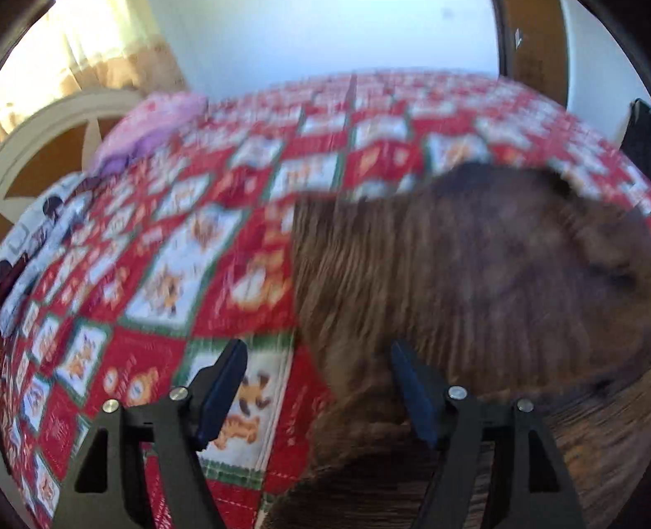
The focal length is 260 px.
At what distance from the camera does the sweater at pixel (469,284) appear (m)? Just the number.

0.131

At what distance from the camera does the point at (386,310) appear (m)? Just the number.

0.133

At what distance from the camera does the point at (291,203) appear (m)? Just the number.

0.245

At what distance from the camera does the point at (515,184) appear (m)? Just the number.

0.184

